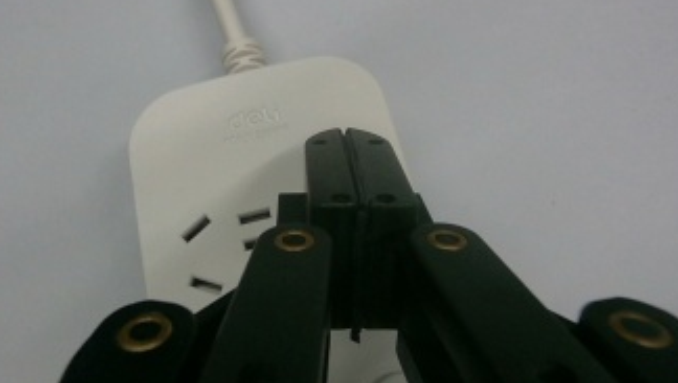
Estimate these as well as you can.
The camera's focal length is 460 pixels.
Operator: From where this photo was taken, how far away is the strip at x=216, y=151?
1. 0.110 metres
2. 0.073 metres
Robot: 1
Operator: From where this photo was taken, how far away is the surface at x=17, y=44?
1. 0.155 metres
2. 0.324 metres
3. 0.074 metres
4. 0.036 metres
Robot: 1
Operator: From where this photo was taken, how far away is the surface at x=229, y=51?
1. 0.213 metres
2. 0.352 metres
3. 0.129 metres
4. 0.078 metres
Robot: 3
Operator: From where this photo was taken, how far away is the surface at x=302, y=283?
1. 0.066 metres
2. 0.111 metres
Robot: 1
